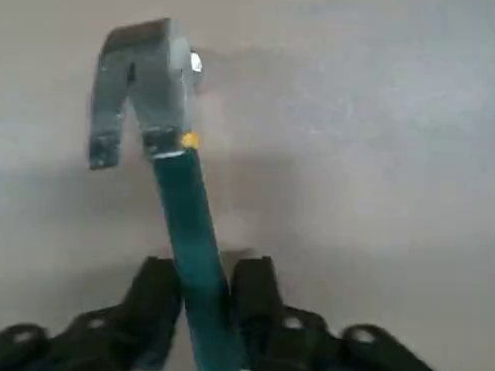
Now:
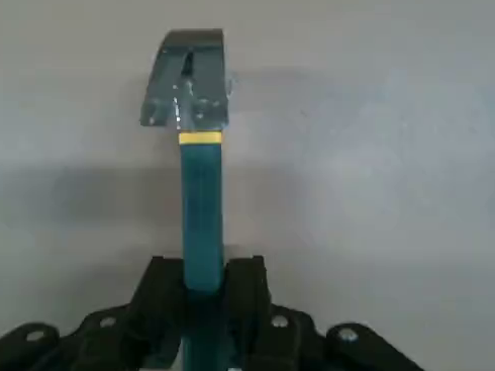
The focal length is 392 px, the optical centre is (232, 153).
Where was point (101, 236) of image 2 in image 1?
[57, 181]
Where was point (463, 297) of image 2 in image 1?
[454, 212]
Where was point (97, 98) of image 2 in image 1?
[37, 35]
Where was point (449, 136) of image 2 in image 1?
[424, 36]
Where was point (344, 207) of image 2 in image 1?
[315, 125]
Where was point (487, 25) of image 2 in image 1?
out of view
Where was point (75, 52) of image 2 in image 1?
out of view
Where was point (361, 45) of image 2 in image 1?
out of view
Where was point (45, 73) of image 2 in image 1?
out of view
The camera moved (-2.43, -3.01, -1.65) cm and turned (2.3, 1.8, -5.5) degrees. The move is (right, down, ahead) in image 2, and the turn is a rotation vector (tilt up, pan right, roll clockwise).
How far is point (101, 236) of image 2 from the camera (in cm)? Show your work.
Match in image 1: (57, 181)
Lens distortion: small
Corrected for the turn = (57, 181) rotated by (-2.3, -1.8, 5.5) degrees = (39, 180)
Disparity in x = 39 - 101 = -62 px
Pixels from centre = 39 - 232 = -193 px
Depth = (focal length * move right - pixels from centre * move ahead) / disparity = (392 * (-2.43) - (-193) * (-1.65)) / (-62) = (-952.56 - 318.45) / (-62) = -1271.01 / (-62) = 20.5 cm
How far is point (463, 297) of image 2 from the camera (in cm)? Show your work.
Match in image 1: (454, 212)
Lens distortion: small
Corrected for the turn = (454, 212) rotated by (-2.3, -1.8, 5.5) degrees = (432, 247)
Disparity in y = 247 - 297 = -50 px
Pixels from centre = 247 - 153 = 94 px
Depth = (focal length * move down - pixels from centre * move ahead) / disparity = (392 * (-3.01) - 94 * (-1.65)) / (-50) = (-1179.92 - (-155.1)) / (-50) = -1024.82 / (-50) = 20.5 cm
